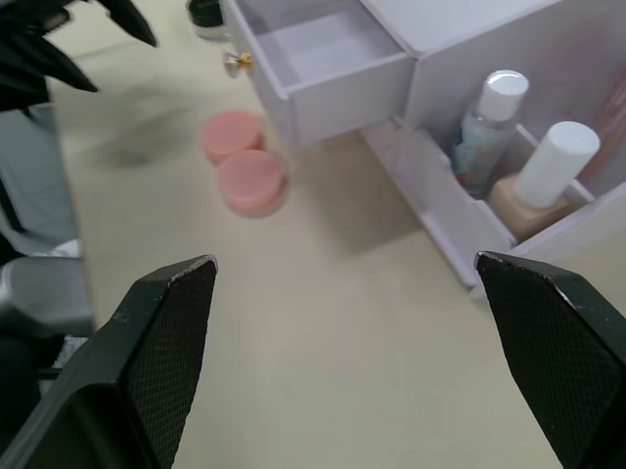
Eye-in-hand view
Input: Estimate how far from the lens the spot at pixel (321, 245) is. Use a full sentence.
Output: Along the camera's viewing axis, the spot at pixel (321, 245) is 296 millimeters out.
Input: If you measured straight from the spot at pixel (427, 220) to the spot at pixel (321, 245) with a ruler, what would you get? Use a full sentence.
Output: distance from the spot at pixel (427, 220) to the spot at pixel (321, 245) is roughly 83 millimeters
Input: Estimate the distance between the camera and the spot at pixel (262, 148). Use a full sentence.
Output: The camera sees the spot at pixel (262, 148) at a depth of 348 millimeters.
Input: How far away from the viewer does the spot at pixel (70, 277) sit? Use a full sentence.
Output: The spot at pixel (70, 277) lies at roughly 441 millimeters from the camera.
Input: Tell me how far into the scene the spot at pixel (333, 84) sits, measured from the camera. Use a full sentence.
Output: The spot at pixel (333, 84) sits 219 millimeters from the camera.
